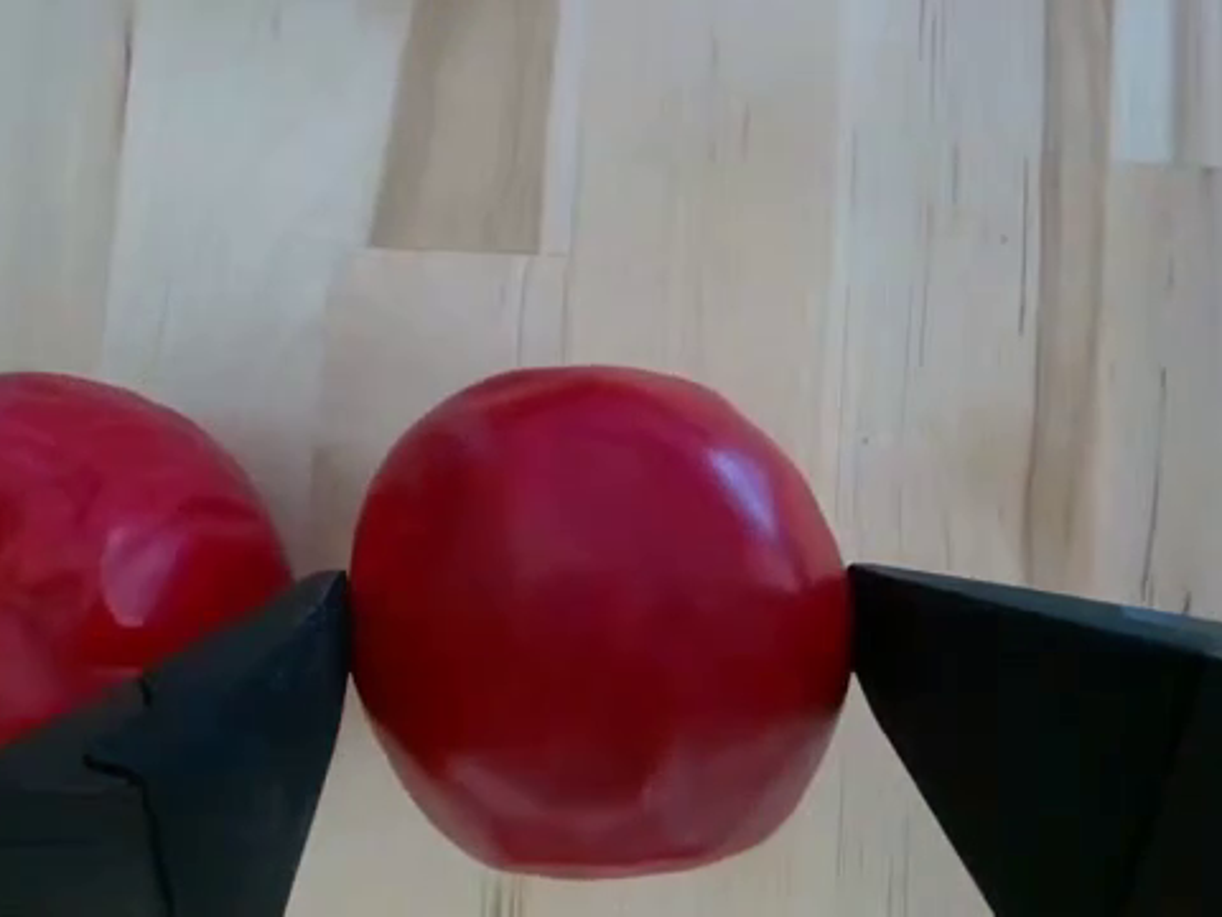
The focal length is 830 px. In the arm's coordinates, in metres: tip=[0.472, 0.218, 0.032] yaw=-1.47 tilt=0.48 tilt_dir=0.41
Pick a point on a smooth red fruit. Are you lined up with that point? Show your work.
Smooth red fruit: at (395, 599)
Where the gripper would land: (599, 601)
Offset right in the picture ≈ -0.023 m
Offset up in the picture ≈ 0.001 m
Picture right, in the arm's axes = (cos(yaw), sin(yaw)) = (cos(-1.47), sin(-1.47)) = (0.101, -0.995)
Picture up, in the arm's axes = (-sin(yaw), cos(yaw)) = (0.995, 0.101)
Move = offset right * picture right + offset up * picture up = -0.023 * (0.101, -0.995) + 0.001 * (0.995, 0.101) = (-0.001, 0.023) m
Target = tip + move = (0.472, 0.218) + (-0.001, 0.023) = (0.471, 0.241) m
Distance to move = sqrt((-0.001)^2 + 0.023^2) = 0.023 m
Lined up (within 0.02 m)? 0.023 >= 0.02, so no
